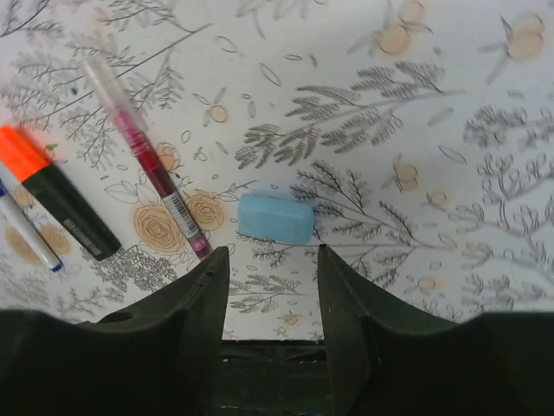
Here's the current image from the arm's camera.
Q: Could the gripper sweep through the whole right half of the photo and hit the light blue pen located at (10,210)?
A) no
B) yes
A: A) no
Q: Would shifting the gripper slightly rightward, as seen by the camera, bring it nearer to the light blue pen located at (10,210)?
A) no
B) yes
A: A) no
